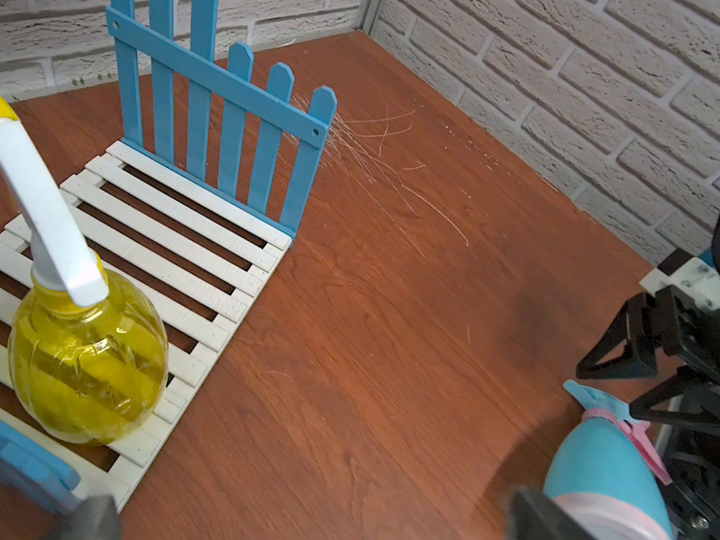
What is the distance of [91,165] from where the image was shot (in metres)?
0.40

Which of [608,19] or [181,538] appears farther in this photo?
[608,19]

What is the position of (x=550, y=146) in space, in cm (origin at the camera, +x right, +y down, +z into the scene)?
(31.3, -19.4, 73.9)

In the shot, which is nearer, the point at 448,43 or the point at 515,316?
the point at 515,316

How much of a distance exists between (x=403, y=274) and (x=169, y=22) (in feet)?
1.07

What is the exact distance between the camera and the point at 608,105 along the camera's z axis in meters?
0.67

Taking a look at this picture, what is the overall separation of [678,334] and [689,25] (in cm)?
44.3

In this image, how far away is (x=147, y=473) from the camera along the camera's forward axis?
287 millimetres

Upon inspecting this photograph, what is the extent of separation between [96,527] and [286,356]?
1.002 ft

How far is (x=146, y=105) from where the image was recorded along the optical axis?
0.50m

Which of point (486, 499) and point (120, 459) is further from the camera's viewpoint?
point (486, 499)

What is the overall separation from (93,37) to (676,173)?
80.8 centimetres

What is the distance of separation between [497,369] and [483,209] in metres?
0.24

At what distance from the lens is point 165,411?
0.976 ft

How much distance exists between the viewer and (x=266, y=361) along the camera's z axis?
1.209 ft

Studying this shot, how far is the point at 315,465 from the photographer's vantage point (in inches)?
13.17

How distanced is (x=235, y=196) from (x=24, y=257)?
0.20m

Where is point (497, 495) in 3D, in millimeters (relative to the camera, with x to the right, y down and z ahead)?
(117, 184, 378)

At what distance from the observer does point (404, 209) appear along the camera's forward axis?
558mm

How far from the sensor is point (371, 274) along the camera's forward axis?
473mm

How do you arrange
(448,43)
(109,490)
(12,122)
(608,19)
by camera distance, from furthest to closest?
(448,43) > (608,19) > (109,490) > (12,122)

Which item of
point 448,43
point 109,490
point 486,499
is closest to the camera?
point 109,490

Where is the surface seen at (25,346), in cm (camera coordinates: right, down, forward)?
(-17.4, 3.7, 20.0)
